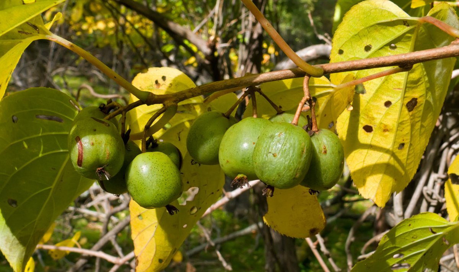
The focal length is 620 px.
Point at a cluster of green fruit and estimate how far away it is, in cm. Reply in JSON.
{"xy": [267, 151], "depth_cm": 21.6}
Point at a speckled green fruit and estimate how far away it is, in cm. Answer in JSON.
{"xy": [282, 155], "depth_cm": 21.4}
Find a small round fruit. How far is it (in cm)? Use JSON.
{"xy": [240, 149], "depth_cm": 22.4}
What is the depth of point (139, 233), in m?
0.291
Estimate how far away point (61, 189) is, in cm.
28.4
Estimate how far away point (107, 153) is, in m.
0.224
